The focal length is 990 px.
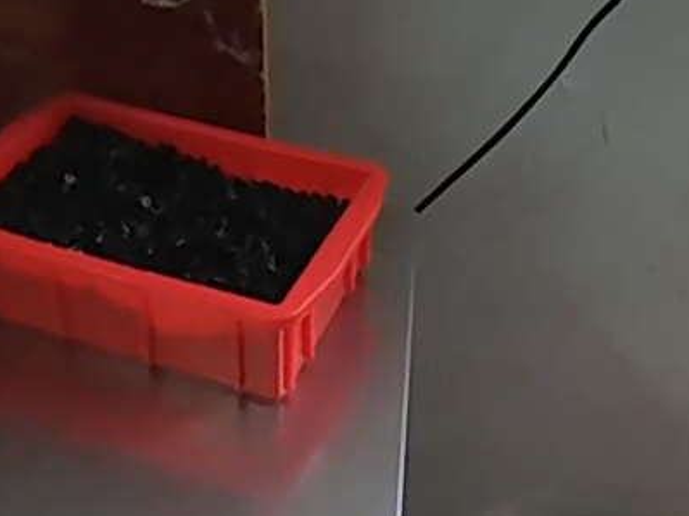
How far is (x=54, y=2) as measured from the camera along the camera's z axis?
524mm

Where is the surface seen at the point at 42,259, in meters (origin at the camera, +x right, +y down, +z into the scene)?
(-0.137, 0.001, 0.457)

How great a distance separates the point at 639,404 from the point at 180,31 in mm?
564

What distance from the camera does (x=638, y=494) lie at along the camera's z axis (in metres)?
0.918

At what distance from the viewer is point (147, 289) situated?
445mm

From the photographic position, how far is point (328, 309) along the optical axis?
53.0 centimetres

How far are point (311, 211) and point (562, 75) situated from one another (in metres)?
0.250

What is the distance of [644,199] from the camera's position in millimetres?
776

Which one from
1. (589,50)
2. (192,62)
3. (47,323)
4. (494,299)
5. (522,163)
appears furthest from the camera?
(494,299)

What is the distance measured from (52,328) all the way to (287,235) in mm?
123

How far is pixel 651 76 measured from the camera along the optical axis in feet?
2.248

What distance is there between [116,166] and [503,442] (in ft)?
1.548

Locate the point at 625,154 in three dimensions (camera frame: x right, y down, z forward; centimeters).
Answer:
(21.3, -7.8, 73.7)

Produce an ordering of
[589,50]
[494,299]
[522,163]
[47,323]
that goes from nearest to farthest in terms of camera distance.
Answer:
[47,323]
[589,50]
[522,163]
[494,299]

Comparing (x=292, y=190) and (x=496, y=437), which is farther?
(x=496, y=437)

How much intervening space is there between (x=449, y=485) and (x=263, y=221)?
1.387 ft

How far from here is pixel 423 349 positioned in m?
0.835

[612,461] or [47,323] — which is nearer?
[47,323]

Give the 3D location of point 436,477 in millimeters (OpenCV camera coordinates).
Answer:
(79, 188, 848)

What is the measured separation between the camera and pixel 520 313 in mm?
836

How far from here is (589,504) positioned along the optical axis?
0.901 m

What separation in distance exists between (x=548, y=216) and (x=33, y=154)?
0.412 metres

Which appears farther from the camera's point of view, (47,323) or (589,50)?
(589,50)
